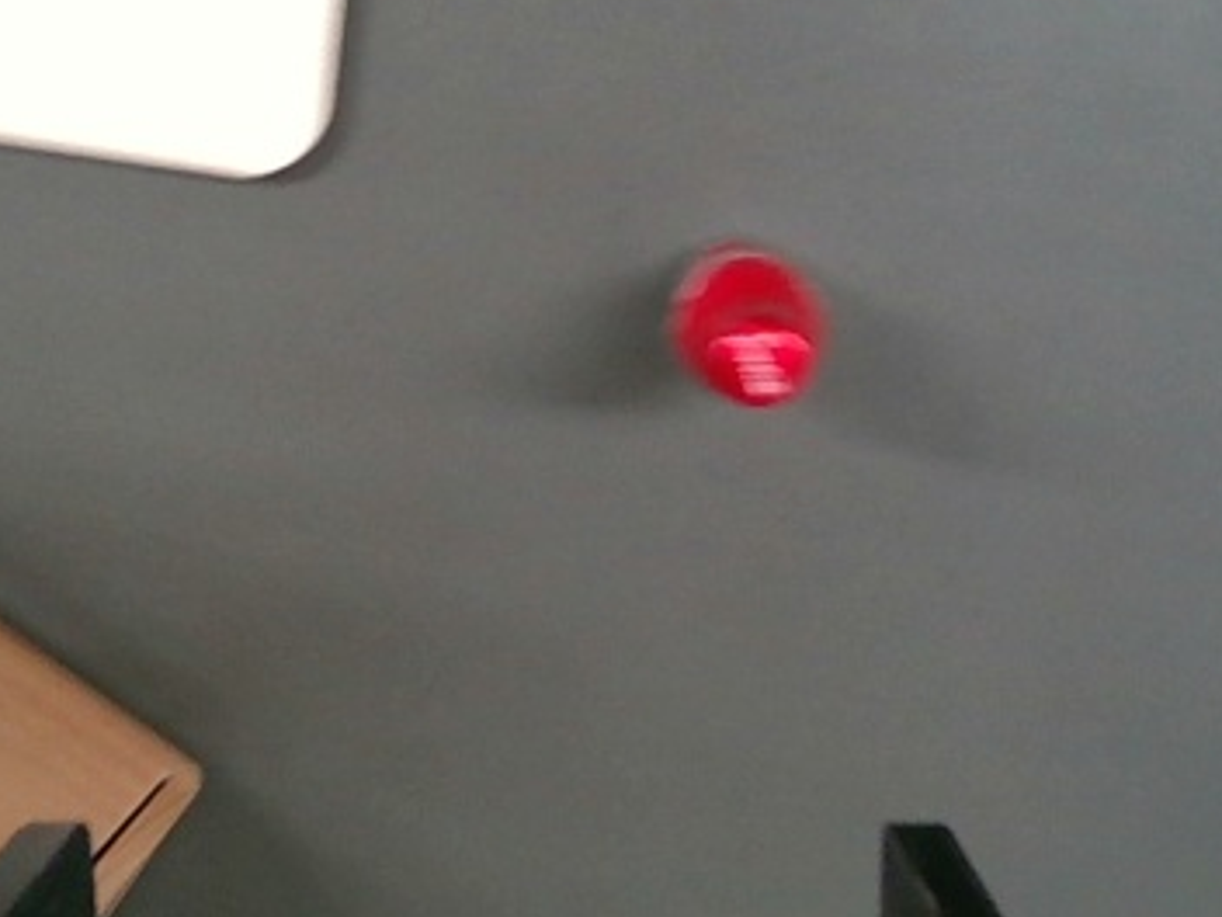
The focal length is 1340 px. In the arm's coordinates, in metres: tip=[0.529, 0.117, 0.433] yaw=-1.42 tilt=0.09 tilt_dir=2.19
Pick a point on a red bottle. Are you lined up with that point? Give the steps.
Red bottle: pixel (748, 328)
Going straight down, the gripper lands at: (623, 338)
Offset right in the picture: about 0.045 m
Offset up in the picture: about 0.027 m
Picture right, in the arm's axes = (cos(yaw), sin(yaw)) = (cos(-1.42), sin(-1.42)) = (0.150, -0.989)
Picture up, in the arm's axes = (-sin(yaw), cos(yaw)) = (0.989, 0.150)
Move = offset right * picture right + offset up * picture up = 0.045 * (0.150, -0.989) + 0.027 * (0.989, 0.150) = (0.033, -0.040) m
Target = tip + move = (0.529, 0.117) + (0.033, -0.040) = (0.562, 0.077) m
Length of the move = sqrt(0.033^2 + (-0.040)^2) = 0.052 m
Lined up (within 0.02 m)? 0.052 >= 0.02, so no
